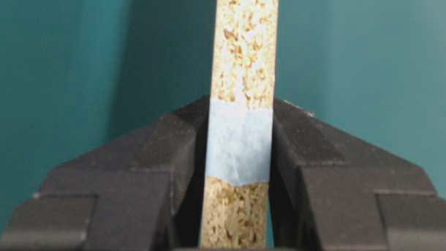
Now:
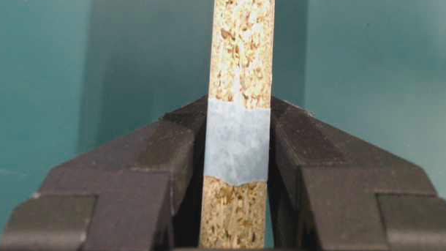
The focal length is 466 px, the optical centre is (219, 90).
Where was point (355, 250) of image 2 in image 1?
on the gripper
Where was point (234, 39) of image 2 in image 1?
moved
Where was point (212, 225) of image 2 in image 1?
moved
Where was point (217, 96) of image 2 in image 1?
moved
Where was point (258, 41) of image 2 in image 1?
moved
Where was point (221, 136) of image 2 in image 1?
moved
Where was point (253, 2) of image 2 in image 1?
moved
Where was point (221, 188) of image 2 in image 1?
moved
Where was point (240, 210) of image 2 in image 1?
moved
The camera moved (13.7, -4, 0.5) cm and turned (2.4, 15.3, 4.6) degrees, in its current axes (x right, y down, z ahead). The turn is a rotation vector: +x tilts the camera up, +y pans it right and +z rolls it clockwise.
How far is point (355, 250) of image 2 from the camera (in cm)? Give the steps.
In image 1: it moves with the camera, so can't triangulate
Estimated depth ≈ 6.4 cm
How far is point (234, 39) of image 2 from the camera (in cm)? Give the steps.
In image 1: it moved, so can't triangulate
Estimated depth ≈ 12.5 cm
